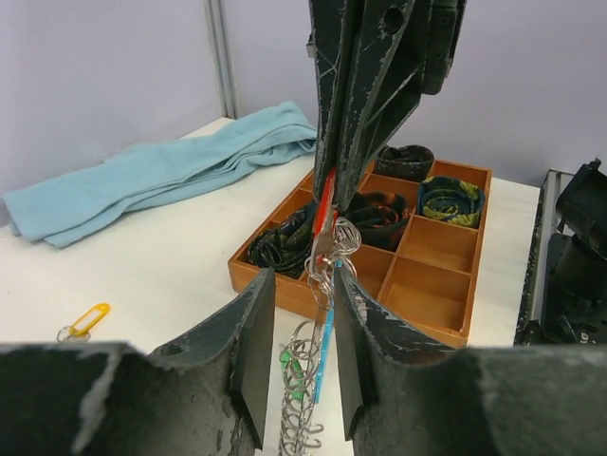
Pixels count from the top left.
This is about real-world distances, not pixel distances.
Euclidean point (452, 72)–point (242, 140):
395 millimetres.
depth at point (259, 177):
666 millimetres.
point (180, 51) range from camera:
780 millimetres.
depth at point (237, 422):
66 millimetres.
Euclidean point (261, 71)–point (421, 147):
454 millimetres.
